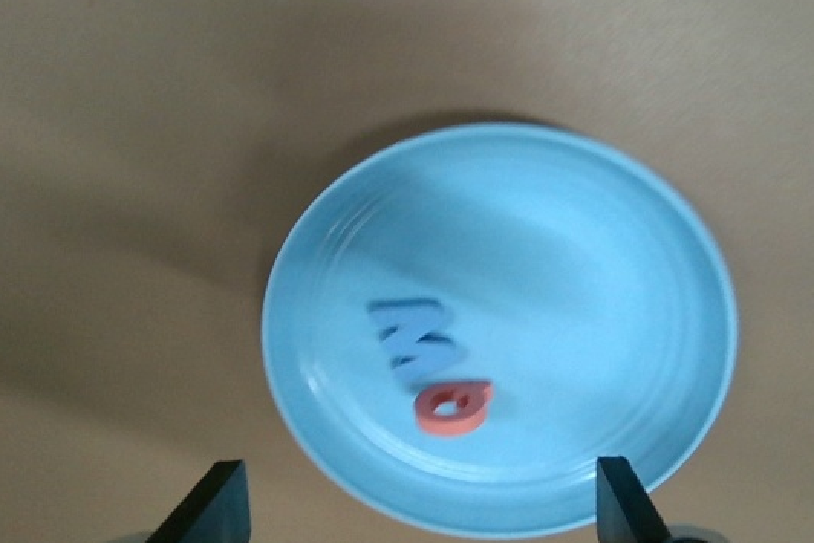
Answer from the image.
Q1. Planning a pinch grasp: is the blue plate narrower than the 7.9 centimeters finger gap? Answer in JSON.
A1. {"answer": false}

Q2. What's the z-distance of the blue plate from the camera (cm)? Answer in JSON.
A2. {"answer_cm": 25.2}

